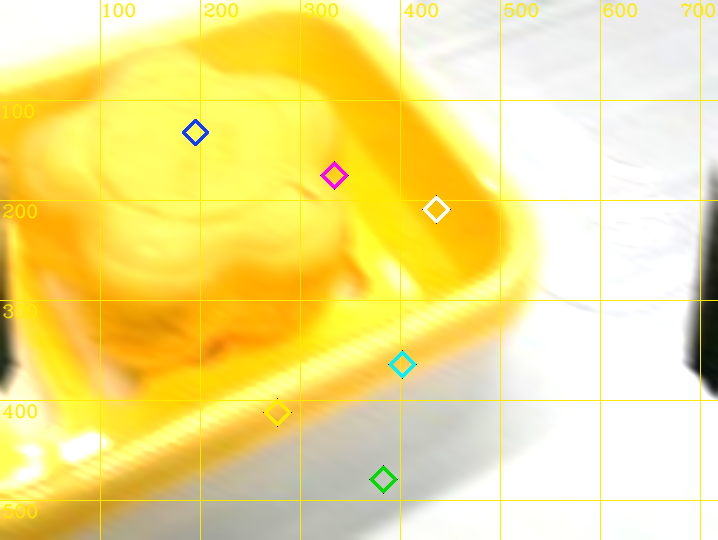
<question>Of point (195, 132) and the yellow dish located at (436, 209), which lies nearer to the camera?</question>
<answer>point (195, 132)</answer>
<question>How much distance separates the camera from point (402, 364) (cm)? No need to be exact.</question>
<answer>approximately 19 centimeters</answer>
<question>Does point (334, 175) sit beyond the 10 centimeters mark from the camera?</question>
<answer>yes</answer>
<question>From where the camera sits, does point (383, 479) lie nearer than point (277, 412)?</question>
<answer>no</answer>
